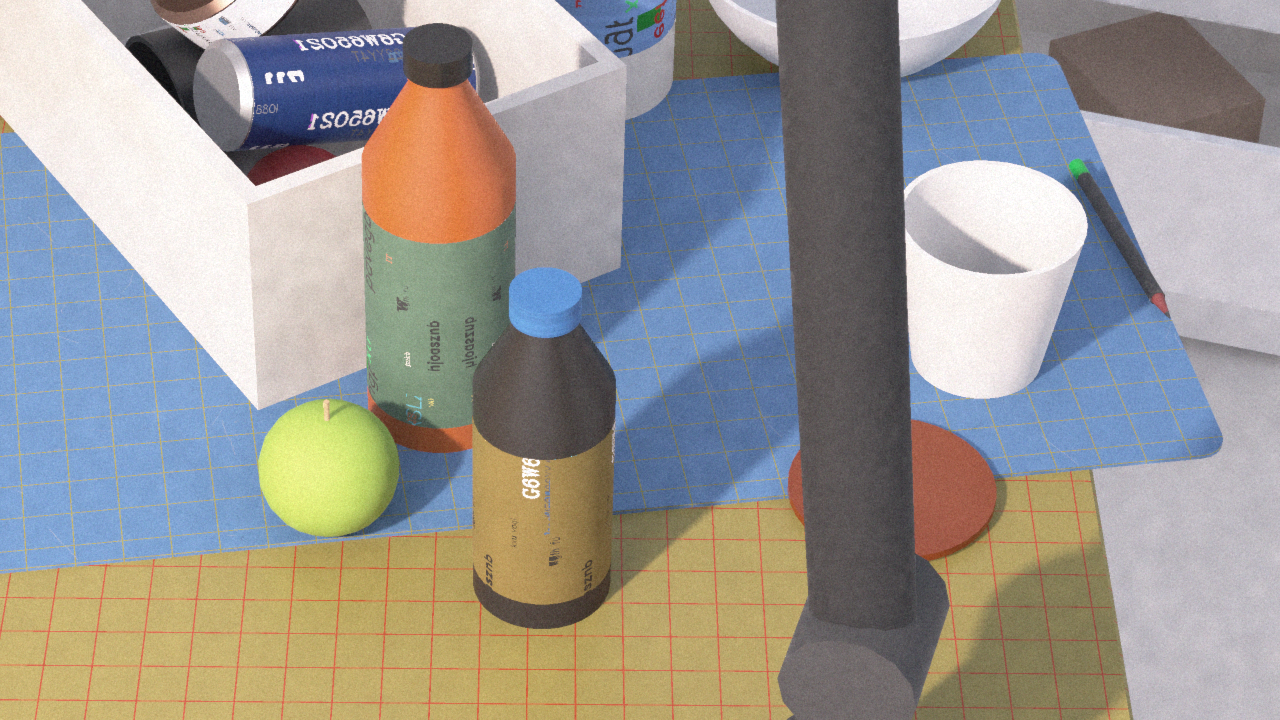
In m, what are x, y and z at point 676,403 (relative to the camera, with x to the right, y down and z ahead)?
(0.017, 0.020, 1.689)

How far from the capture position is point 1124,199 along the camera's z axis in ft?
9.338

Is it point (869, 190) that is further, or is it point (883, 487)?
point (883, 487)

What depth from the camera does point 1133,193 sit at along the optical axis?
2.840 m

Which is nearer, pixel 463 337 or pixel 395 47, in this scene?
pixel 463 337

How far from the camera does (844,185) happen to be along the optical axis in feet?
4.159

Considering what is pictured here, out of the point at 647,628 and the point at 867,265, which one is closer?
the point at 867,265

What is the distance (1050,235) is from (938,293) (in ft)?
0.251

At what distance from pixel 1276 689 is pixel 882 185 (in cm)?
160.6

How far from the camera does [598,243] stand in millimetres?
1746

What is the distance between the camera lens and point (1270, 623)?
2.851m

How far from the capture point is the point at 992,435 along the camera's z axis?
5.505 ft

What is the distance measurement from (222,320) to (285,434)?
4.33 inches

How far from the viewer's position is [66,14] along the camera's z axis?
171.1 centimetres

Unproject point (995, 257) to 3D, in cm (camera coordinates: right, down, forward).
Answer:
(16.8, -4.9, 172.3)

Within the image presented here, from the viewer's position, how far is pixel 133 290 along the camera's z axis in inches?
68.54

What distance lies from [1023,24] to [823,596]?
5.968 ft

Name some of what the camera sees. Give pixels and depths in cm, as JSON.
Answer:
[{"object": "bottle", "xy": [435, 244], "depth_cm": 158.0}, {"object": "pen", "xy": [1119, 235], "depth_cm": 178.3}]
